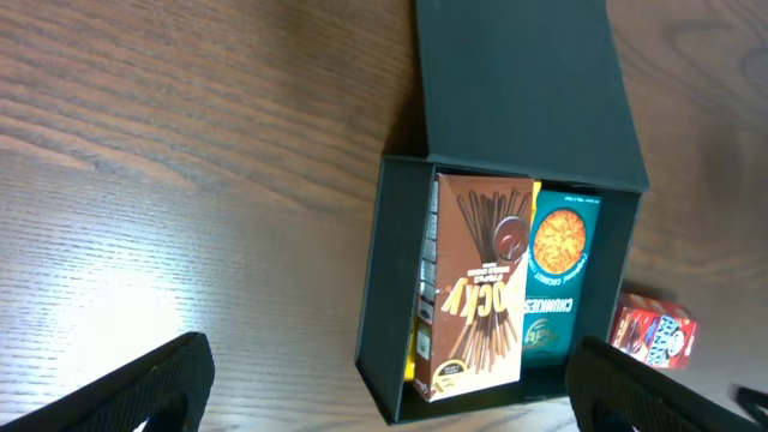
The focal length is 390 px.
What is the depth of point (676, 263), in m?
0.473
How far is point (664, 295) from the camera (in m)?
0.478
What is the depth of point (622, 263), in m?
0.326
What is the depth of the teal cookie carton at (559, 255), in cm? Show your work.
Real span ≈ 15.9 cm
Edges: (540, 365), (570, 193)
Span in pixels = √((570 − 540)² + (365 − 193)²) = 175 px
Distance from the camera = focal length × real span / span in pixels = 390 × 15.9 / 175 = 35.4 cm
